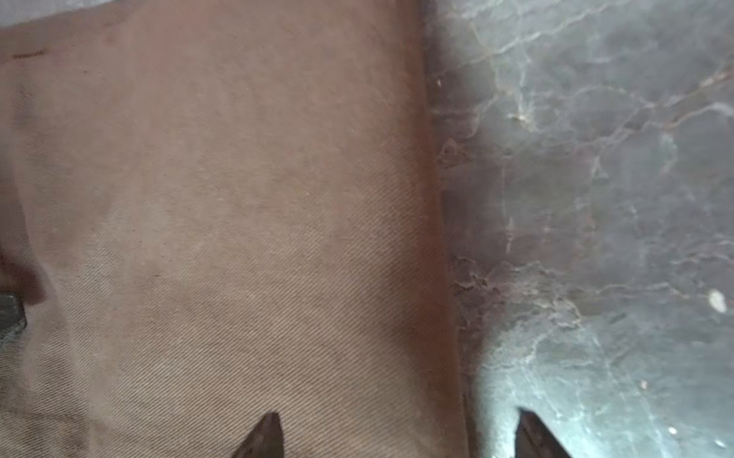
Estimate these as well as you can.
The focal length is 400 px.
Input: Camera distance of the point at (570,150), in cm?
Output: about 13.5 centimeters
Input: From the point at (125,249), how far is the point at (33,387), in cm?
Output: about 10.1 centimeters
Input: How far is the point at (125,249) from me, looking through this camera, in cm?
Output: about 18.1 centimeters
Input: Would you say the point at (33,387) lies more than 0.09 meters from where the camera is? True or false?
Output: true
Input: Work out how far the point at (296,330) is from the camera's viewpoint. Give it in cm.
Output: about 14.1 centimeters
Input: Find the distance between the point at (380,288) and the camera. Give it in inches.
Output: about 5.0 inches
